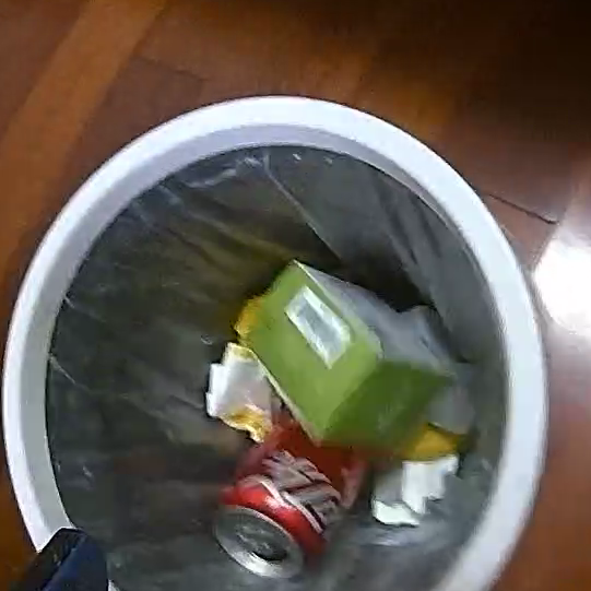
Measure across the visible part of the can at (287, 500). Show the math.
Actual span ≈ 6.0 cm
Endpoints: (237, 468), (330, 528)
Span in pixels = √((330 - 237)² + (528 - 468)²) = 111 px
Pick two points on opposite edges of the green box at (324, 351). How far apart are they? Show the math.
Actual span ≈ 11.1 cm
Endpoints: (263, 303), (420, 425)
Span in pixels = √((420 - 263)² + (425 - 303)²) = 199 px
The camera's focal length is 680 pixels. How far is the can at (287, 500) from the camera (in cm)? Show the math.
Depth = focal length × actual span / span in pixels = 680 × 6.0 / 111 = 36.8 cm
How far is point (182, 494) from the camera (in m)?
0.360
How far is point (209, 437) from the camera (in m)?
0.402
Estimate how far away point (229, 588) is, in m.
0.320
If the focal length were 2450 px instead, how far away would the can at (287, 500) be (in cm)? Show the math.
Depth = focal length × actual span / span in pixels = 2450 × 6.0 / 111 = 132.4 cm
